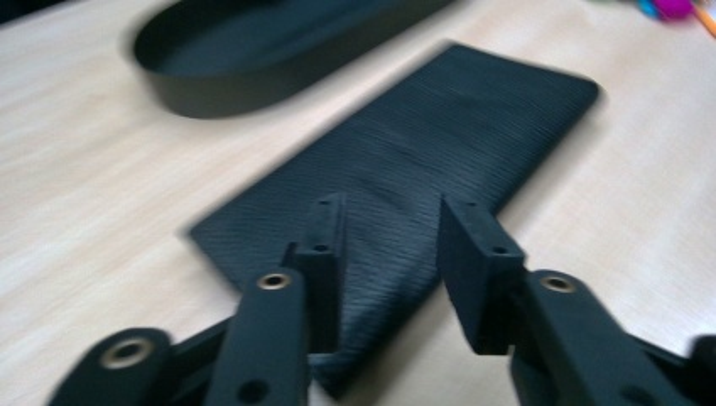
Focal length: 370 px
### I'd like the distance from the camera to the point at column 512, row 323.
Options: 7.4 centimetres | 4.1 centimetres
7.4 centimetres

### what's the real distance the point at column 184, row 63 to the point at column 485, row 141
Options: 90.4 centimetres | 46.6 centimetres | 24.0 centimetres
24.0 centimetres

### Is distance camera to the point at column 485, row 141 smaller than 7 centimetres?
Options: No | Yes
No

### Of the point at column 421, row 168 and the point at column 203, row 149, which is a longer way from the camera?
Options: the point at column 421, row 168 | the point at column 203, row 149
the point at column 203, row 149

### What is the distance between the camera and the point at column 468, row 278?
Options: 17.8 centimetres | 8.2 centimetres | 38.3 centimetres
8.2 centimetres

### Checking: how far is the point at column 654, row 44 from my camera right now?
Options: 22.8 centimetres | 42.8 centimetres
22.8 centimetres

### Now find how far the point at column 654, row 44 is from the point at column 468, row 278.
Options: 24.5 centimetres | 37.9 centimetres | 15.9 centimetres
24.5 centimetres

